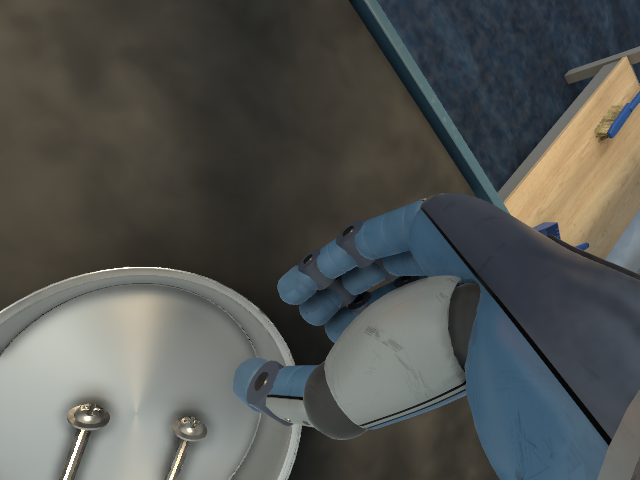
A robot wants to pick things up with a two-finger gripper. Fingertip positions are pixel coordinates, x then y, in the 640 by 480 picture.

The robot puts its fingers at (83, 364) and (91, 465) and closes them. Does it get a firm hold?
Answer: No

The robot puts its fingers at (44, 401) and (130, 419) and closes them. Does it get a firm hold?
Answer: Yes

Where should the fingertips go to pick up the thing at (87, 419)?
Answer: [[78, 440], [101, 376]]

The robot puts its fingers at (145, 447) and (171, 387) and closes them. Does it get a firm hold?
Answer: No

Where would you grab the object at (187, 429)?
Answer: [[179, 451], [197, 392]]

